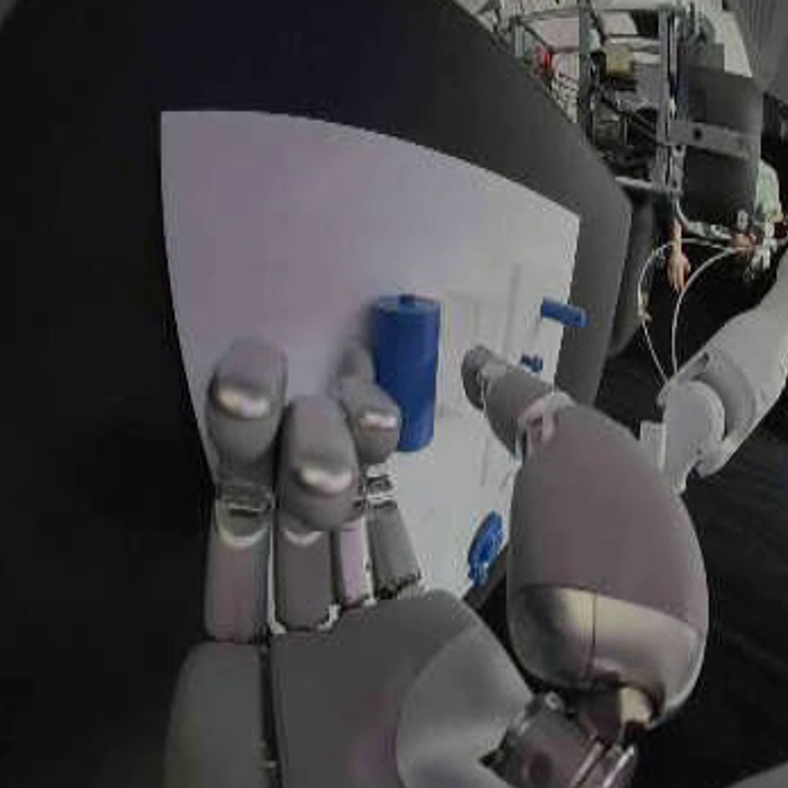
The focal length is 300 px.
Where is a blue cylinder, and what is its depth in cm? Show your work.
Pixel: (405, 328)
Edges: (375, 373), (434, 373)
Span in pixels = 434 - 375 = 59 px
True span ~ 2.7 cm
Distance from the camera = focal length * true span / span in pixels = 300 * 2.7 / 59 = 13.7 cm
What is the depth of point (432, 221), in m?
0.15
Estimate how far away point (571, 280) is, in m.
0.34
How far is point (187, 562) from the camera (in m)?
0.11
